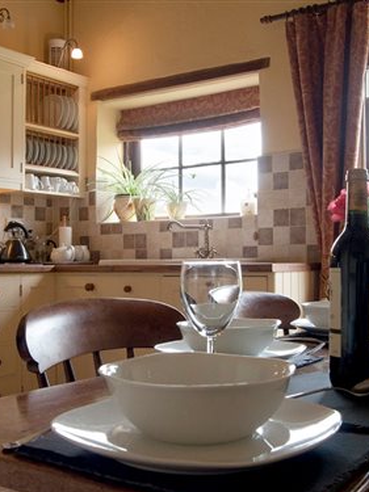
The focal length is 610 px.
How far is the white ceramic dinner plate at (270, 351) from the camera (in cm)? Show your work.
Opposite edges: (154, 348), (307, 348)
Physical size ≈ 27.3 cm
Apparent size = 307 - 154 = 153 px
Depth = focal length · physical size / apparent size = 610 · 27.3 / 153 = 108.8 cm
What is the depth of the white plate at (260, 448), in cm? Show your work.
Opposite edges: (50, 426), (339, 430)
Physical size ≈ 25.1 cm
Apparent size = √((339 - 50)² + (430 - 426)²) = 289 px
Depth = focal length · physical size / apparent size = 610 · 25.1 / 289 = 53.0 cm
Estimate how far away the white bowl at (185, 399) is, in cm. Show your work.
Opposite edges: (99, 373), (293, 373)
Physical size ≈ 16.0 cm
Apparent size = 293 - 99 = 194 px
Depth = focal length · physical size / apparent size = 610 · 16.0 / 194 = 50.3 cm
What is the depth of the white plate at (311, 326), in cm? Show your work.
Opposite edges: (292, 322), (327, 333)
Physical size ≈ 9.1 cm
Apparent size = √((327 - 292)² + (333 - 322)²) = 37 px
Depth = focal length · physical size / apparent size = 610 · 9.1 / 37 = 150.0 cm
